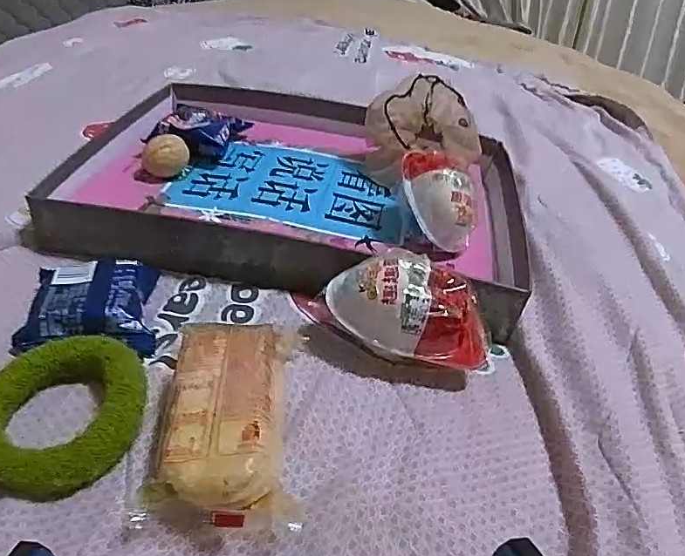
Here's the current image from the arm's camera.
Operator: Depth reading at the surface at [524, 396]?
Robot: Approx. 24.9 centimeters.
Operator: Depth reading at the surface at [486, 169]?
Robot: Approx. 45.1 centimeters.
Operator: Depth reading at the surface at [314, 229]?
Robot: Approx. 34.0 centimeters.
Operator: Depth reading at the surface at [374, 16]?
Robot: Approx. 112.8 centimeters.
